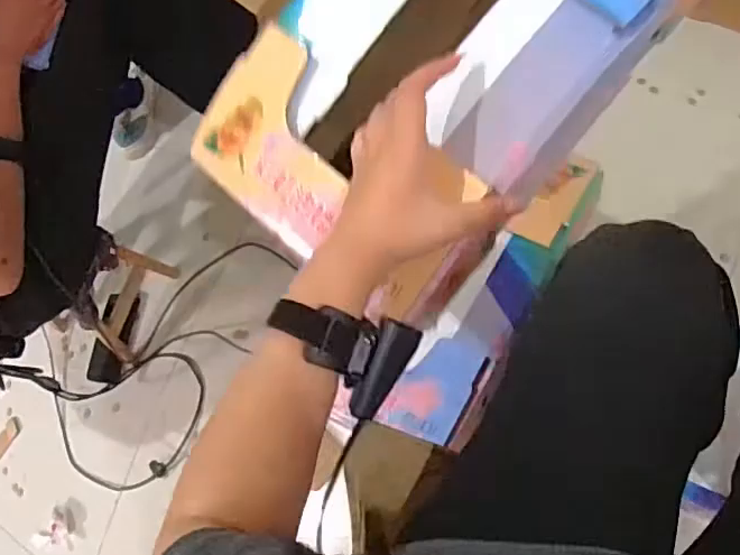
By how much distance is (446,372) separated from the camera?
2.268 ft

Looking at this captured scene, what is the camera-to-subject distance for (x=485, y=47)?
46.0 centimetres

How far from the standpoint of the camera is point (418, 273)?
19.40 inches

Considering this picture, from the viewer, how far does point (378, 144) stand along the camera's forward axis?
46.1 centimetres

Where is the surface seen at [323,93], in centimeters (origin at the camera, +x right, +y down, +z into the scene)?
(-4.2, -14.1, 52.3)

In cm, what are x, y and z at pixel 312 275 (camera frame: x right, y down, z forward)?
(-3.7, -0.2, 43.6)

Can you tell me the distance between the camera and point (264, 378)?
392 mm

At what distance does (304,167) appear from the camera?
0.526 metres

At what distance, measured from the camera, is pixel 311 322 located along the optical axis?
0.422m

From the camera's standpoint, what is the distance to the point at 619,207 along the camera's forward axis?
3.496 ft

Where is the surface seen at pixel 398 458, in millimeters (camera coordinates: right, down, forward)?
(19, 131, 492)

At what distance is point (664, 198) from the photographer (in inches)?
41.04
